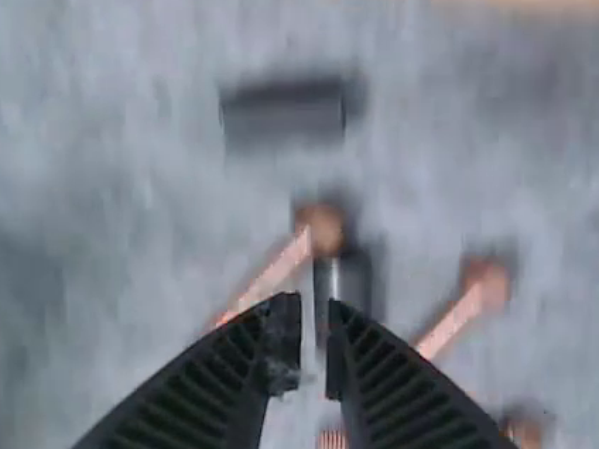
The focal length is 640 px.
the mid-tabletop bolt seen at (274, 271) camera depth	19.9 cm
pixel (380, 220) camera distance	19.9 cm
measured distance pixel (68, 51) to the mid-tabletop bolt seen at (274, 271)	8.8 cm
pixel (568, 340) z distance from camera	20.8 cm
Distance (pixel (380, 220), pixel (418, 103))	3.8 cm
